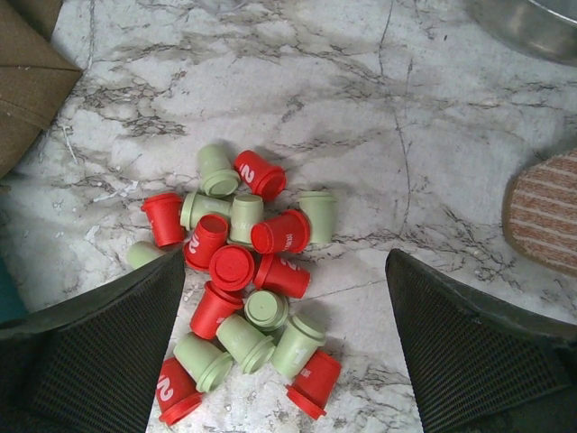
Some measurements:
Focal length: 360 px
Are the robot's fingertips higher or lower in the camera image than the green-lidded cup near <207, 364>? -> higher
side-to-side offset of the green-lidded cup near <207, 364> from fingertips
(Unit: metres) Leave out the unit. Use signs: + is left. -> +0.059
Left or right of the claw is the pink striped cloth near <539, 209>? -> right
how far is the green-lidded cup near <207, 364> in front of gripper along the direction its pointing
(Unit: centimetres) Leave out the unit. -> 0.7
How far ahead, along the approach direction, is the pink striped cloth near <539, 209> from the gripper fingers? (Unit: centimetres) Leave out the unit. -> 11.4
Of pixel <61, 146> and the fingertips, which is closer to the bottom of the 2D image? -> the fingertips
